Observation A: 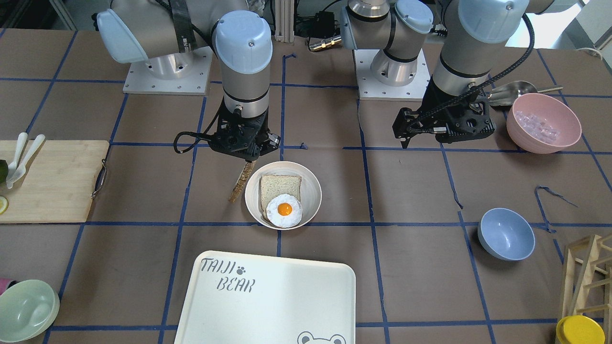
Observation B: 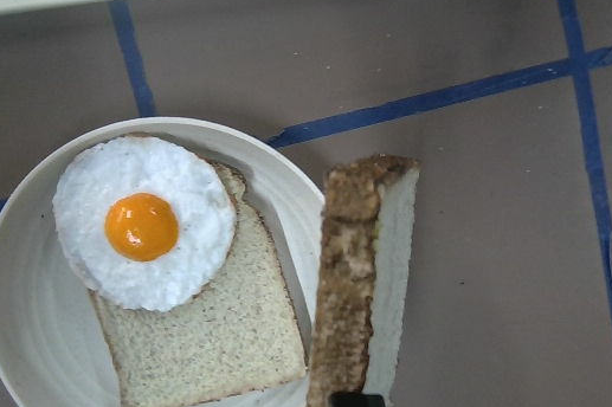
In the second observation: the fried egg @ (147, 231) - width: 9.2 cm
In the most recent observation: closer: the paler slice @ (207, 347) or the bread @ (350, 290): the bread
